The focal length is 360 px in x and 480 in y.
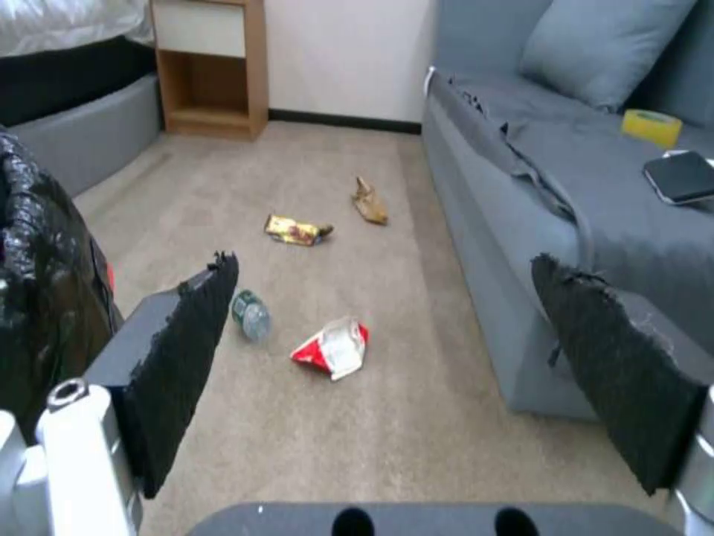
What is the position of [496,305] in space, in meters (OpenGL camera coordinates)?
(0.285, -0.055, -0.748)

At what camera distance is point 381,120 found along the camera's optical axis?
1.95 m

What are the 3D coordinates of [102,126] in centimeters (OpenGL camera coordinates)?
(-87.1, 36.7, -122.2)

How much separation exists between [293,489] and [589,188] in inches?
23.41

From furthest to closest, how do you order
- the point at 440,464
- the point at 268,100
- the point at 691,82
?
the point at 268,100
the point at 691,82
the point at 440,464

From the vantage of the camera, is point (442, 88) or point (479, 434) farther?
point (442, 88)

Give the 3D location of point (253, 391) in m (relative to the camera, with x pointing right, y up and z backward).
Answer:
(-0.195, -0.169, -0.670)

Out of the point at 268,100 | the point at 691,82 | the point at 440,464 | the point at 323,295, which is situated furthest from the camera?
the point at 268,100

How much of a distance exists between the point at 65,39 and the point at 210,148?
0.55m

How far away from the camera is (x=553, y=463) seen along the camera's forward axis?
613mm

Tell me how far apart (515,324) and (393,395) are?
245 mm

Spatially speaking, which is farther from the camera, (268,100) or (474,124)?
(268,100)

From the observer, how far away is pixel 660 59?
3.728ft

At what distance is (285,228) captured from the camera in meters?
1.08

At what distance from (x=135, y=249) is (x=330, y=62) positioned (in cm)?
123.6

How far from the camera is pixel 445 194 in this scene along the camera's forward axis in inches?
49.51

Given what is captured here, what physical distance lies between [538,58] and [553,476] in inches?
51.13

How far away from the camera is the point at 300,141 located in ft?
5.66

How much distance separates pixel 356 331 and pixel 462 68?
1336mm

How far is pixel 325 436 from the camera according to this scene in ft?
2.03

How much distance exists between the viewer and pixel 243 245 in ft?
3.37

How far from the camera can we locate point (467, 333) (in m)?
0.83
